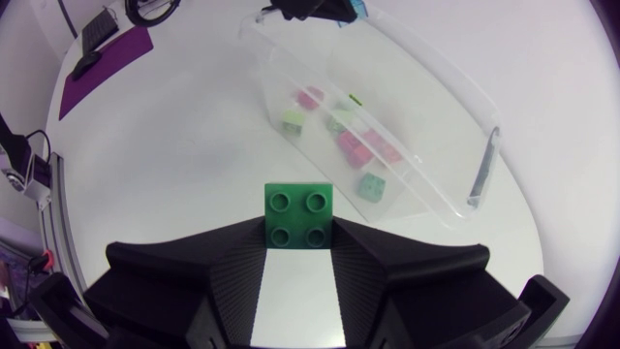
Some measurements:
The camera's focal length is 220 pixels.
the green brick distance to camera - 10 cm
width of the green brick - 3 cm
